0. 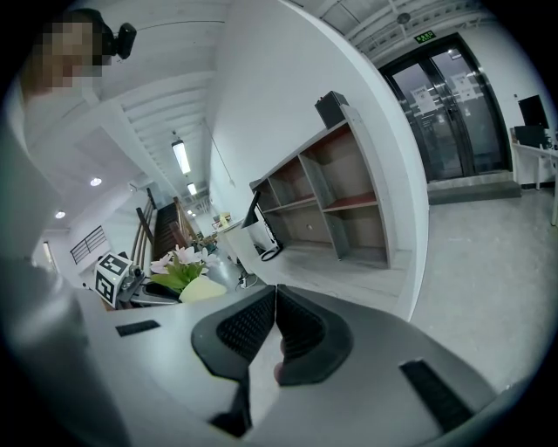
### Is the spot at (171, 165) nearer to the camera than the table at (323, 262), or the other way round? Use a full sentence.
For the table at (323, 262) versus the spot at (171, 165), closer to the camera is the table at (323, 262).

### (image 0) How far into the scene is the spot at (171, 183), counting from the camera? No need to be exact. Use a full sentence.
The picture puts the spot at (171, 183) at a depth of 310 cm.

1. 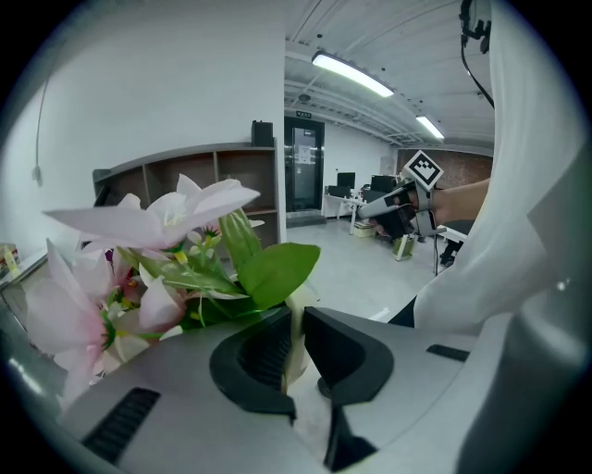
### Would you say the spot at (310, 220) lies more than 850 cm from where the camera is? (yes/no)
no

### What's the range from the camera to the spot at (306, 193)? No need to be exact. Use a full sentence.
The distance between the lens and the spot at (306, 193) is 384 cm.

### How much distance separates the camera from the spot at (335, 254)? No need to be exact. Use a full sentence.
From the viewpoint of this photo, the spot at (335, 254) is 227 cm away.

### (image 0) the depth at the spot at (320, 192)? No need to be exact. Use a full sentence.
The distance between the lens and the spot at (320, 192) is 58 cm.

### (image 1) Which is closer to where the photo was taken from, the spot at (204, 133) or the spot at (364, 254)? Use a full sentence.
Between the spot at (204, 133) and the spot at (364, 254), the one closer to the camera is the spot at (204, 133).

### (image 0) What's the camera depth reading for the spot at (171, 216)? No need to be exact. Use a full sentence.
Seen from the camera, the spot at (171, 216) lies at a depth of 328 cm.

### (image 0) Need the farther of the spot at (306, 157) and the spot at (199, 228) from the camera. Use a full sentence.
From the camera's viewpoint, the farther of the spot at (306, 157) and the spot at (199, 228) is the spot at (199, 228).

